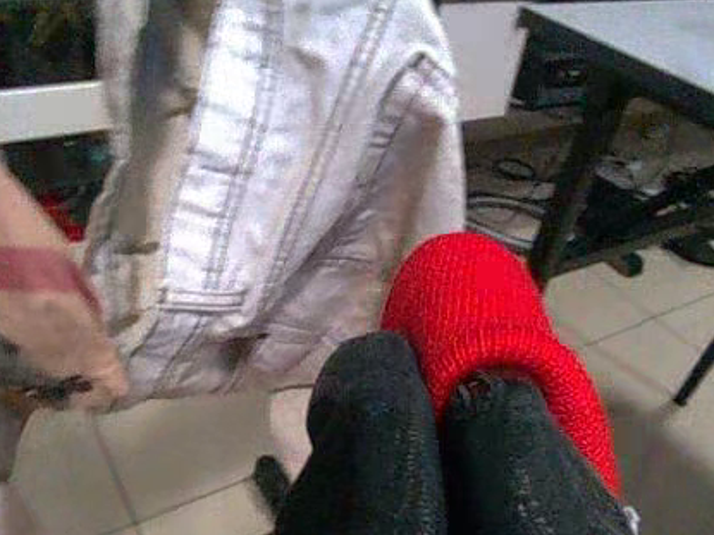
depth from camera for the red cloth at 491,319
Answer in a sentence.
Its depth is about 8.2 centimetres.
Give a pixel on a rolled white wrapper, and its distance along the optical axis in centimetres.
I don't see the rolled white wrapper anywhere in the frame.
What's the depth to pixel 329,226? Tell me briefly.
Somewhere near 39.4 centimetres.
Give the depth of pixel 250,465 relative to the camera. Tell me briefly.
Looks like 97.8 centimetres.
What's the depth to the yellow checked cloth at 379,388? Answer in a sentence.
I don't see any yellow checked cloth in this image.
